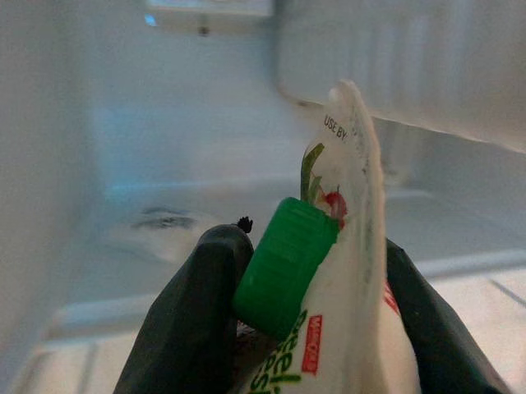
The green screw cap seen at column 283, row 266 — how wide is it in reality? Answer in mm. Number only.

13

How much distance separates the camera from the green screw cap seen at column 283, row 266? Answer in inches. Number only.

3

